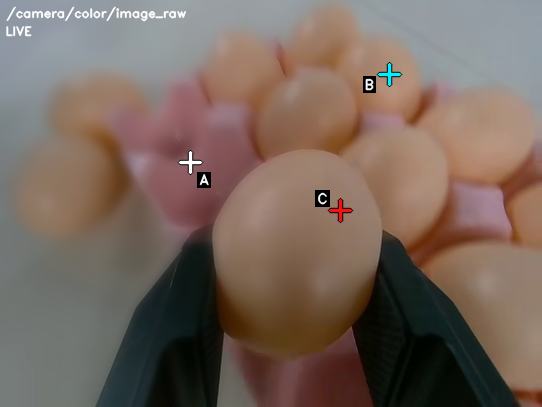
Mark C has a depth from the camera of 2.7 inches.
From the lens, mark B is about 5.2 inches away.
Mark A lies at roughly 5.1 inches from the camera.
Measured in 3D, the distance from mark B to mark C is 3.6 inches.
